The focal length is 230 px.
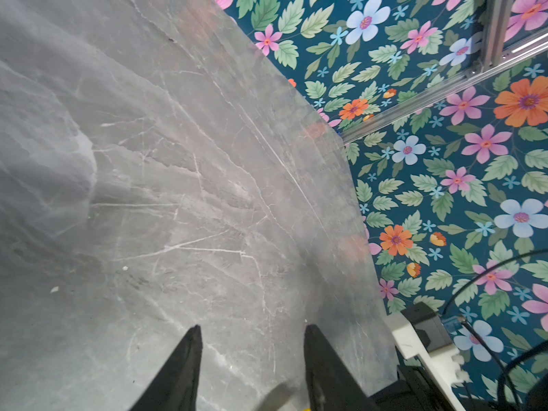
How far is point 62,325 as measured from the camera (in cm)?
12.3

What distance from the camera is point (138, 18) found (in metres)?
0.232

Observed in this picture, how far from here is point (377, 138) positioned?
2.718 ft

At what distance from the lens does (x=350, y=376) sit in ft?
0.237

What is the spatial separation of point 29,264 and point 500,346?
869mm

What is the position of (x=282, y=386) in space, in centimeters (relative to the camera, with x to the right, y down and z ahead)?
(0.9, 19.0, 25.7)

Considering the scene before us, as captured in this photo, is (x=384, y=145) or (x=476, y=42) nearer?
(x=476, y=42)

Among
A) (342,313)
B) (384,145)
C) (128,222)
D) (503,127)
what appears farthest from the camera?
(384,145)

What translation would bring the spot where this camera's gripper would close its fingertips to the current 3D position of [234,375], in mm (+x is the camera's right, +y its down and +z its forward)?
(-28, 96, 116)

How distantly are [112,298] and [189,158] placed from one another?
5.47 inches

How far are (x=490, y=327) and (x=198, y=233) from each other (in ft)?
2.478

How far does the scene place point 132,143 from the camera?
0.618 feet

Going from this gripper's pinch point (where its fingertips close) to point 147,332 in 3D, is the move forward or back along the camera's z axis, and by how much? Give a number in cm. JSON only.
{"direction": "forward", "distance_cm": 6.6}

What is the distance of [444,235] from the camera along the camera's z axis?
0.683 m

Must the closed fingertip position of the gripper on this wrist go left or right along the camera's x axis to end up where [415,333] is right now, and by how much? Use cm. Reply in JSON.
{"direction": "right", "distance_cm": 14.1}

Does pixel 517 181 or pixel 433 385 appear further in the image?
pixel 517 181

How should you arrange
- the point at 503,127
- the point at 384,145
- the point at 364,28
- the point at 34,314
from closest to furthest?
the point at 34,314, the point at 364,28, the point at 503,127, the point at 384,145

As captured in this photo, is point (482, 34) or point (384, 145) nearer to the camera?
point (482, 34)

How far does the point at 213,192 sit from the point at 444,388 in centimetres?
28.5

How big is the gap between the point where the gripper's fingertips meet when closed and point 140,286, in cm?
11.6

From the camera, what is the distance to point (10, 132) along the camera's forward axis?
0.126 meters

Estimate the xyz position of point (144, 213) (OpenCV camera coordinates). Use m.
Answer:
(-0.107, 0.006, 0.180)

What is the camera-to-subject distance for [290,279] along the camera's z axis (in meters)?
0.326

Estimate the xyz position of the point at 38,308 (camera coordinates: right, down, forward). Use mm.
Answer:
(-132, 54, 117)

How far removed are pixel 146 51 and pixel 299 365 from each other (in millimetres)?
379

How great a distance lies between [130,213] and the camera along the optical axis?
172 mm

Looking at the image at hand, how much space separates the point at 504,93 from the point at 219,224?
0.837 m
